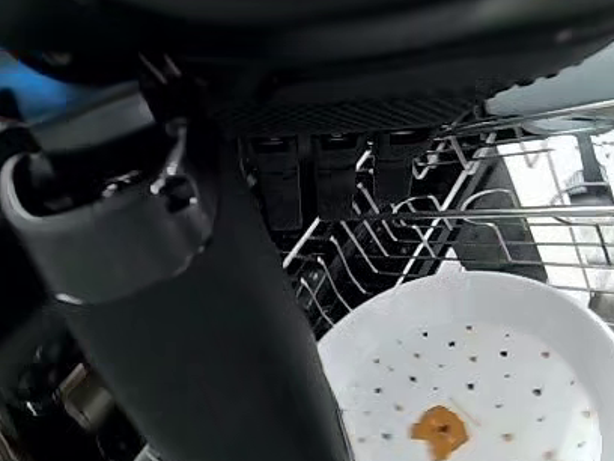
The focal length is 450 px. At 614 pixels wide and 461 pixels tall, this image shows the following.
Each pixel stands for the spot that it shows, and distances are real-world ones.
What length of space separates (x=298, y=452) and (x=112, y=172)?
63 mm

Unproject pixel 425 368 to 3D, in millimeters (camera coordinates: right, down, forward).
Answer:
(72, 85, 279)

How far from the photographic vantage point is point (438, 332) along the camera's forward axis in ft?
0.93

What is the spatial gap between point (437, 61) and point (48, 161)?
0.168 feet

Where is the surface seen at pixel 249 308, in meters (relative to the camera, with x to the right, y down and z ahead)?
(-0.010, 0.013, 0.073)

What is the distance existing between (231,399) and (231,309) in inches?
0.69

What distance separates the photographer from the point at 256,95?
0.205 ft

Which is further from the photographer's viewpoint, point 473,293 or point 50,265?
point 473,293

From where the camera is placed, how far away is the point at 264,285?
76mm

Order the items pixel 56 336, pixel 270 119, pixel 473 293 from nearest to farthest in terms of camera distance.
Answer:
pixel 270 119
pixel 56 336
pixel 473 293

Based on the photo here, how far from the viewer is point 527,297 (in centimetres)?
26.9

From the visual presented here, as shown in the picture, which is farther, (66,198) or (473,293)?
(473,293)

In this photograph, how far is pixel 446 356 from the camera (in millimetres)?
280

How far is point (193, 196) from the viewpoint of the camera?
2.35 inches

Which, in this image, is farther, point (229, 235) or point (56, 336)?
point (56, 336)

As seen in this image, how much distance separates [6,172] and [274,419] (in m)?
0.06

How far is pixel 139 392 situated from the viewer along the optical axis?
0.07 m

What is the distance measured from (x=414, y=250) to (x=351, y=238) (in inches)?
2.66

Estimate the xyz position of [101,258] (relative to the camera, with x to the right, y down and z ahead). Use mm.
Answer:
(-27, 4, 58)

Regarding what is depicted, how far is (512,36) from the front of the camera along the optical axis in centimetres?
5.2

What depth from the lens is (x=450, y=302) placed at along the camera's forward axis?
0.28 metres

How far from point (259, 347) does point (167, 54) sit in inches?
1.84

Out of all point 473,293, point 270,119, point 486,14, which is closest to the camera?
point 486,14
